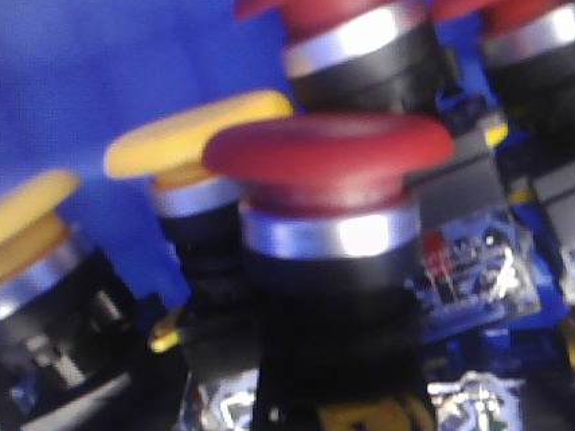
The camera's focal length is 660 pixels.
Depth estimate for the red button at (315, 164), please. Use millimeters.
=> Roughly 87 mm from the viewpoint.
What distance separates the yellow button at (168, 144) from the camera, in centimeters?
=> The depth is 11.2 cm.
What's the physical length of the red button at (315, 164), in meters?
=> 0.033 m or so.
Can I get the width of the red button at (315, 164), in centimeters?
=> It measures about 1.4 cm.
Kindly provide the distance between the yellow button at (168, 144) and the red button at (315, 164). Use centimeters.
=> Roughly 3.6 cm.
